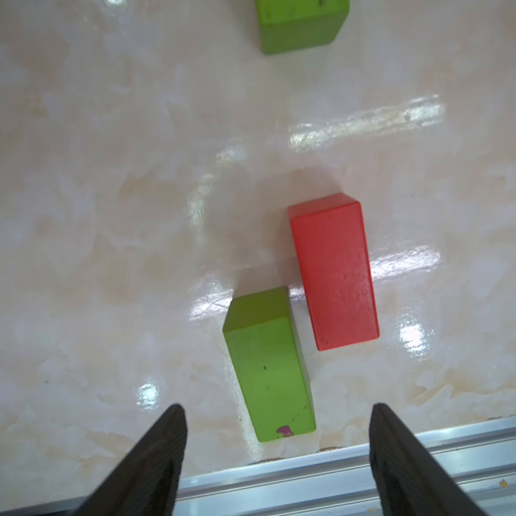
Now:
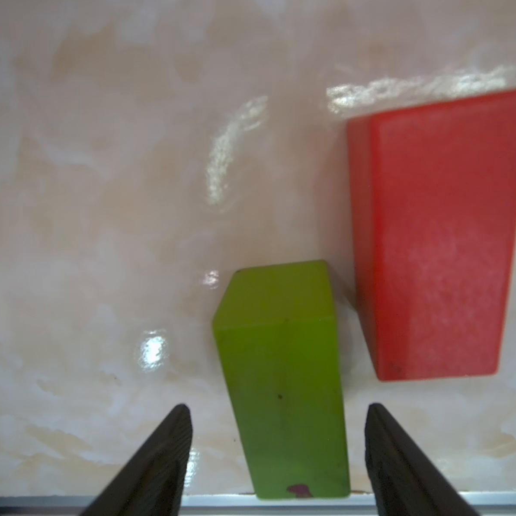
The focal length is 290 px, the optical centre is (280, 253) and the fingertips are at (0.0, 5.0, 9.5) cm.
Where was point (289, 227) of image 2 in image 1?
[262, 269]
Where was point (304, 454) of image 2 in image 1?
[283, 404]
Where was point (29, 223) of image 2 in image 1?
[98, 285]
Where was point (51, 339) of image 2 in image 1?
[109, 362]
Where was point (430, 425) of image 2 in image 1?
[371, 387]
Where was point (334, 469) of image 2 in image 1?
[302, 411]
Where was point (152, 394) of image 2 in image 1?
[180, 392]
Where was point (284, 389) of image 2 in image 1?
[266, 362]
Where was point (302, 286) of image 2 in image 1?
[272, 303]
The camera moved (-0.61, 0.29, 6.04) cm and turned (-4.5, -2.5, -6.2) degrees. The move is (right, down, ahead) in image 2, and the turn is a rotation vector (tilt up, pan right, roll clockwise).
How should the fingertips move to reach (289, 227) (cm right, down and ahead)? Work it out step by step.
Same point in image 1: (262, 269)
Lens distortion: small, but non-square pixels can throw off triangulation
Depth by eye ≈ 9.0 cm
Right of the camera = (x − centre x) × depth ÷ focal length = (289 − 280) × 9.0 ÷ 290 = 0.3 cm
Down from the camera = (y − centre y) × depth ÷ focal length = (227 − 253) × 9.0 ÷ 290 = -0.8 cm
From the fingertips = (right, down, depth) − fingertips = (0.3, -0.8, 9.0) − (0.0, 5.0, 9.5) = (0.3, -5.8, -0.5) cm
Is that point where the fingertips would close? no
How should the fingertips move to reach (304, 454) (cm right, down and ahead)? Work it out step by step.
Same point in image 1: (283, 404)
Lens distortion: small
Corrected for the turn = (283, 404) rotated by (4.5, 2.5, 6.2) degrees = (281, 376)
Disparity in y = 376 − 454 = -78 px
Pixels from centre = 376 − 253 = 123 px
Depth = (focal length × move down − pixels from centre × move ahead) ÷ disparity = (290 × 0.29 − 123 × 6.04) ÷ (-78) = (84.1 − 742.92) ÷ (-78) = -658.82 ÷ (-78) = 8.4 cm
Right of the camera ≈ 0.7 cm
Down from the camera ≈ 5.5 cm
From the fingertips = (right, down, depth) − fingertips = (0.7, 5.5, 8.4) − (0.0, 5.0, 9.5) = (0.7, 0.5, -1.1) cm
Is that point where the fingertips would close? yes
